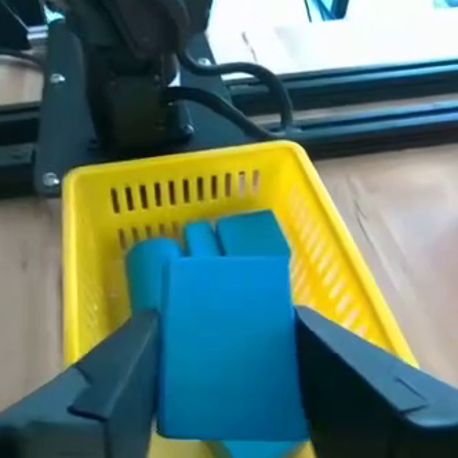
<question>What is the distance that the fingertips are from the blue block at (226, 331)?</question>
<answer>about 14 millimetres</answer>
